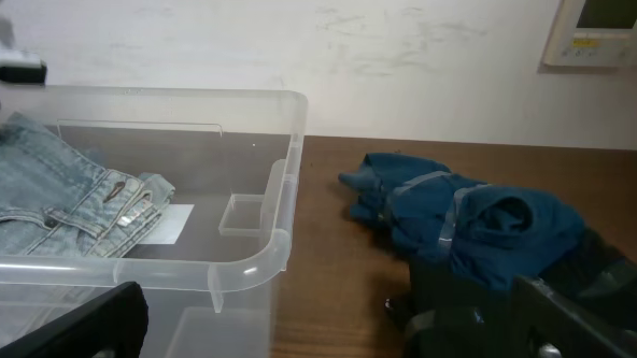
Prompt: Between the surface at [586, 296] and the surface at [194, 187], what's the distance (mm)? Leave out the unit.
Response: 409

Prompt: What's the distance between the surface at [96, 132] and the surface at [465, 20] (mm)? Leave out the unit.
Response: 536

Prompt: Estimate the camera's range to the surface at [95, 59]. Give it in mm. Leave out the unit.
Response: 574

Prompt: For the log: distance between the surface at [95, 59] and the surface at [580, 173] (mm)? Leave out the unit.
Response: 807

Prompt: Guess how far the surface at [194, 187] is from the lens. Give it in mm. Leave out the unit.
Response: 433

